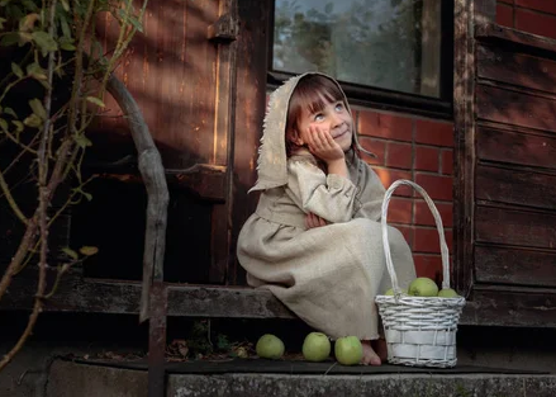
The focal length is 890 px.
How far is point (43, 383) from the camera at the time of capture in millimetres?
3457

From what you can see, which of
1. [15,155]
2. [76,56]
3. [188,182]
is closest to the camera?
[76,56]

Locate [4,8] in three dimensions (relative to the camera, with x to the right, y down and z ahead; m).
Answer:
(-0.85, -0.59, 2.75)

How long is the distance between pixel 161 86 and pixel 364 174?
1.06 metres

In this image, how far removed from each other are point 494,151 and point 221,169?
1.40 metres

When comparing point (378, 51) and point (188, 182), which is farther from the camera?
point (378, 51)

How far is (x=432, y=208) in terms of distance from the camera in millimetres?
3662

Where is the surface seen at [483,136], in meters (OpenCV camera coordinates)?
(1.04, -0.31, 4.51)

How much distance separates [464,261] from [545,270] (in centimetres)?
55

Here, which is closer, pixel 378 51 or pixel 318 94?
pixel 318 94

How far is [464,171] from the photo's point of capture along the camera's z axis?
4482 millimetres

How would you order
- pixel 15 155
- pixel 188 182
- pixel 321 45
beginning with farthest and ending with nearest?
pixel 321 45
pixel 188 182
pixel 15 155

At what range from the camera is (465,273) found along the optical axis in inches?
174

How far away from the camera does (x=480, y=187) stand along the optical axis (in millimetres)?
4479

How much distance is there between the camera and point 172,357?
361cm

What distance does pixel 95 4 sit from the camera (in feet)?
9.70

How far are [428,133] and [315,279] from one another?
2.16 metres

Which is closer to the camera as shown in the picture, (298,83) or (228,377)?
(228,377)

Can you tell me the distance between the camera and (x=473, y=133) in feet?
14.7

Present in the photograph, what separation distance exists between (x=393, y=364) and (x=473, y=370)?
1.01ft

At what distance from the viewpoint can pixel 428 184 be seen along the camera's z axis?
542 cm

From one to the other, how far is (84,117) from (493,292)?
248cm

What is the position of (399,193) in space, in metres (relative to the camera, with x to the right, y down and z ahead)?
(0.72, -0.03, 5.26)
